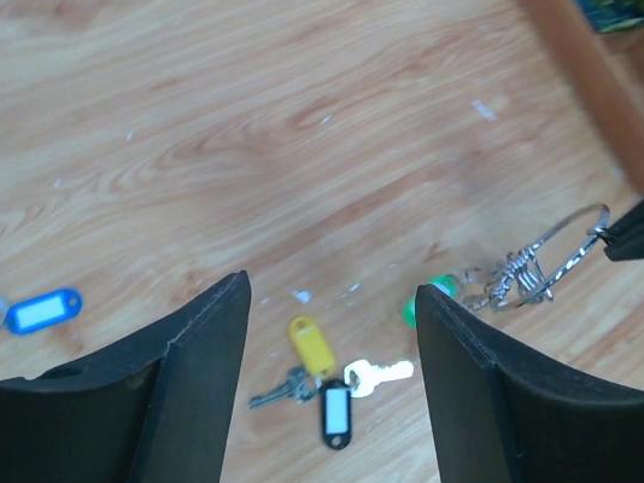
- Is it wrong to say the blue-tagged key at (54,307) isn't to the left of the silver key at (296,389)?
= yes
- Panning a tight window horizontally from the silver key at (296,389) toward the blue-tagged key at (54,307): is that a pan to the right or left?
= left
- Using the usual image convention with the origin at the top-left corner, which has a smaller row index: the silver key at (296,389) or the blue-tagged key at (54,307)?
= the blue-tagged key
